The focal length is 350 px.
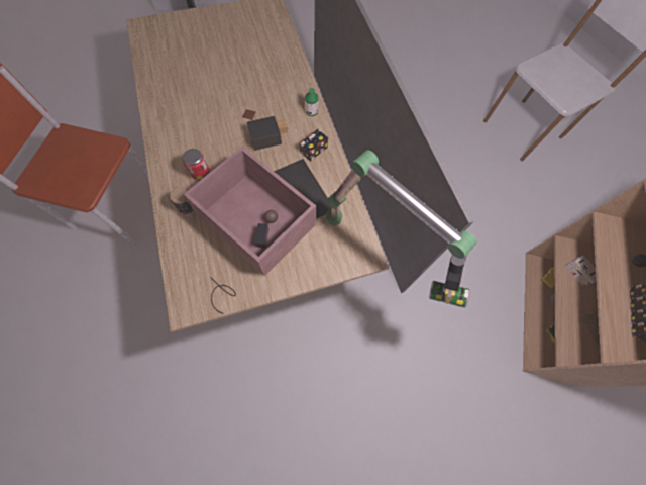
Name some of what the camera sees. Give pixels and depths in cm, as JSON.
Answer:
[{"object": "bottle", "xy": [311, 103], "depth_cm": 160.4}, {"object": "jar", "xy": [196, 164], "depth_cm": 141.8}, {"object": "box", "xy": [313, 144], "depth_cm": 153.1}]

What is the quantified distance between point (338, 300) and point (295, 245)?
2.200ft

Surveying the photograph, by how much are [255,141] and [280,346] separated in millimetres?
1055

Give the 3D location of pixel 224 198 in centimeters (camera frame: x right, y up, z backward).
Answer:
(-42.2, 18.8, -149.5)

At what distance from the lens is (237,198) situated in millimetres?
1497

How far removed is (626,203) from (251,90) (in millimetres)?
1781

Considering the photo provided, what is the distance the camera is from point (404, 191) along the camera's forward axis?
3.194 feet

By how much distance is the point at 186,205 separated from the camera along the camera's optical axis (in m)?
1.406

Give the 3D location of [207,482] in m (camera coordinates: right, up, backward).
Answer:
(-0.540, -1.120, -1.627)

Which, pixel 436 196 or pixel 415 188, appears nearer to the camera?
pixel 436 196

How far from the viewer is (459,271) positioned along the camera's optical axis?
1031 millimetres

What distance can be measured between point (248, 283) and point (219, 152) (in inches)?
25.28

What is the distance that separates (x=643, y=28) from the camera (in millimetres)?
1807

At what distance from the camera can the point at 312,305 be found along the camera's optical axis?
6.429 feet

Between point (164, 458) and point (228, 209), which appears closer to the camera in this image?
point (228, 209)

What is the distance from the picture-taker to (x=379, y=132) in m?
1.682

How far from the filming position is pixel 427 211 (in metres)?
0.963

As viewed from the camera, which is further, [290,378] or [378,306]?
[378,306]
